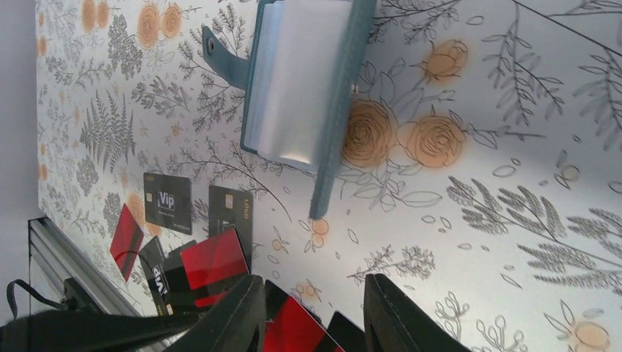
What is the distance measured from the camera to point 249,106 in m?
0.22

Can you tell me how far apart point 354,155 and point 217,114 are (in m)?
0.13

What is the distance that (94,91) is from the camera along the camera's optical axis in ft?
1.28

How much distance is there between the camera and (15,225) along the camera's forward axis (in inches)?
22.81

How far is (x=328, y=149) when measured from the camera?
180 millimetres

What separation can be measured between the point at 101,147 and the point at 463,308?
1.399ft

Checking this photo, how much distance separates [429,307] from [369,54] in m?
0.14

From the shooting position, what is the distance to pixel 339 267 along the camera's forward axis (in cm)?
19.9

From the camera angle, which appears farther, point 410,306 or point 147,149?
point 147,149

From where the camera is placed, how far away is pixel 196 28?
0.26 metres

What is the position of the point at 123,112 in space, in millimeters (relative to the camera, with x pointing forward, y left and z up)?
(350, 212, 74)

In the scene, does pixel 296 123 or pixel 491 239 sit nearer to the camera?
pixel 491 239

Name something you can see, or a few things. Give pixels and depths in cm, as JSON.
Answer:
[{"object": "card holder", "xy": [293, 81], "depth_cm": 19.0}]

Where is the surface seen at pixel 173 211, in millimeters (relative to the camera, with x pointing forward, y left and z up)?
(306, 136, -32)

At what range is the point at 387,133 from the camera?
17.4 cm

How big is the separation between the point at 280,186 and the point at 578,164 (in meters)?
0.16

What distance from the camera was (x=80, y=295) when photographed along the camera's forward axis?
444 mm

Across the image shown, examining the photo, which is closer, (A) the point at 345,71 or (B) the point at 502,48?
(B) the point at 502,48
